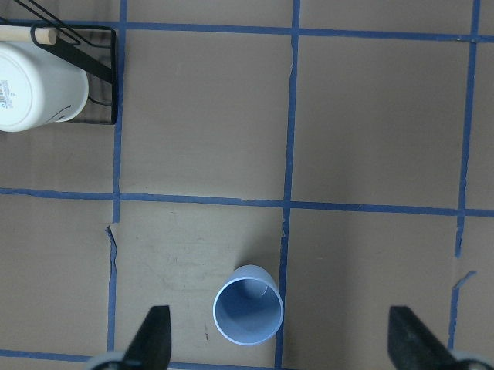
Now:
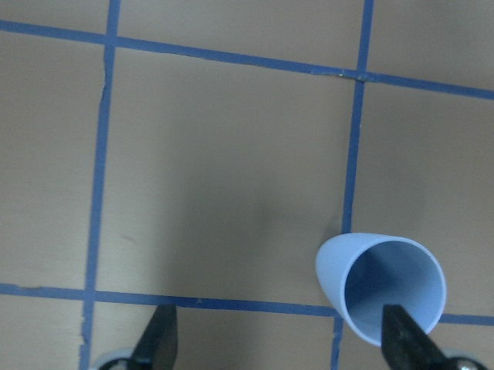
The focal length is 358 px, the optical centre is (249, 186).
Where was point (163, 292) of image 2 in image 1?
[336, 201]
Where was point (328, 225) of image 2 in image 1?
[451, 151]
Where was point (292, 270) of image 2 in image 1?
[426, 184]
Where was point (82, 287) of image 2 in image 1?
[282, 199]
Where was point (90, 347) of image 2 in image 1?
[288, 239]
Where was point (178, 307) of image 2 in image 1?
[346, 211]
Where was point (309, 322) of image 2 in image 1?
[439, 221]
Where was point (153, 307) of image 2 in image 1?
[330, 211]
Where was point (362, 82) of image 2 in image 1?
[475, 43]
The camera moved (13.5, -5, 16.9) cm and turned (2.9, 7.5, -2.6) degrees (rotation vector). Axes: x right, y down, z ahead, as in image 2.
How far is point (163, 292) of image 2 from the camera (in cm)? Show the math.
Same point in image 1: (336, 201)
Lens distortion: small
Without the rotation = (336, 201) rotated by (-2.9, -7.5, 2.6) degrees = (287, 221)
Parallax in x = 287 - 163 = 124 px
Pixels from centre = 287 - 249 = 38 px
Depth = (focal length * move right - pixels from centre * move ahead) / parallax = (358 * 13.5 - 38 * 16.9) / 124 = (4833 - 642.2) / 124 = 4190.8 / 124 = 33.8 cm
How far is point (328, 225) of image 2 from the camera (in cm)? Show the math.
Same point in image 1: (451, 151)
Lens distortion: small
Without the rotation = (451, 151) rotated by (-2.9, -7.5, 2.6) degrees = (394, 178)
Parallax in x = 394 - 328 = 66 px
Pixels from centre = 394 - 249 = 145 px
Depth = (focal length * move right - pixels from centre * move ahead) / parallax = (358 * 13.5 - 145 * 16.9) / 66 = (4833 - 2450.5) / 66 = 2382.5 / 66 = 36.1 cm
